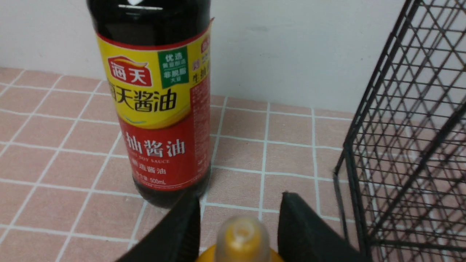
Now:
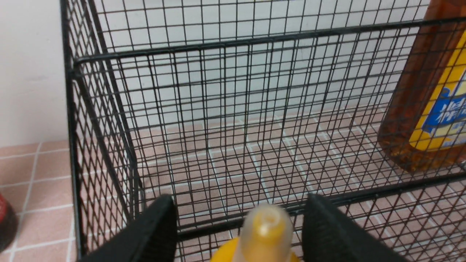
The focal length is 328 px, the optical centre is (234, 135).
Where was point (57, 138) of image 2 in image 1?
[242, 97]
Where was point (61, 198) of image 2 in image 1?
[248, 162]
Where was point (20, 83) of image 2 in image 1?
[237, 31]
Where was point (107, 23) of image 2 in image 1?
out of view
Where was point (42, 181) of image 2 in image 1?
[229, 138]
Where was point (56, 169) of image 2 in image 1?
[242, 129]
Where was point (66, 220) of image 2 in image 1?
[255, 188]
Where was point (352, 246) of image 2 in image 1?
on the gripper
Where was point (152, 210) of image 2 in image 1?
on the gripper
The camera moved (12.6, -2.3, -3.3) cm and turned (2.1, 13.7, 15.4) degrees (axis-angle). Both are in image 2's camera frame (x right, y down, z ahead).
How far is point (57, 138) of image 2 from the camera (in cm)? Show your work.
In image 1: (242, 97)
Lens distortion: small
Corrected for the turn = (242, 97) rotated by (-2.1, -13.7, -15.4) degrees = (154, 118)
Disparity in x = 154 - 57 = 97 px
Pixels from centre = 154 - 234 = -80 px
Depth = (focal length * move right - pixels from centre * move ahead) / disparity = (328 * 12.6 - (-80) * (-3.3)) / 97 = (4132.8 - 264) / 97 = 3868.8 / 97 = 39.9 cm
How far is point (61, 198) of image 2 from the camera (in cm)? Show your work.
In image 1: (248, 162)
Lens distortion: small
Corrected for the turn = (248, 162) rotated by (-2.1, -13.7, -15.4) degrees = (178, 180)
Disparity in x = 178 - 61 = 117 px
Pixels from centre = 178 - 234 = -56 px
Depth = (focal length * move right - pixels from centre * move ahead) / disparity = (328 * 12.6 - (-56) * (-3.3)) / 117 = (4132.8 - 184.8) / 117 = 3948 / 117 = 33.7 cm
